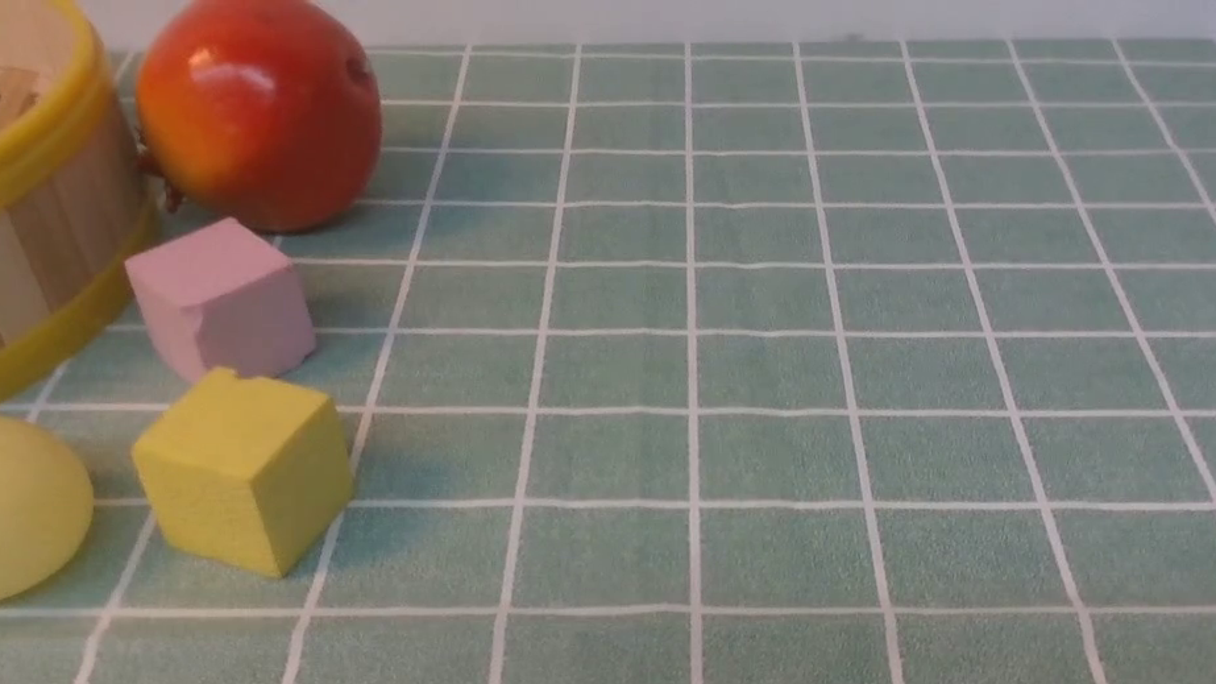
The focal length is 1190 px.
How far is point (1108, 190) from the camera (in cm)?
45.4
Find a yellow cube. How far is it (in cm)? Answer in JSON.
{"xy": [244, 472], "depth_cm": 28.8}
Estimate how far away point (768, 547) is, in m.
0.319
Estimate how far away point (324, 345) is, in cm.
38.5
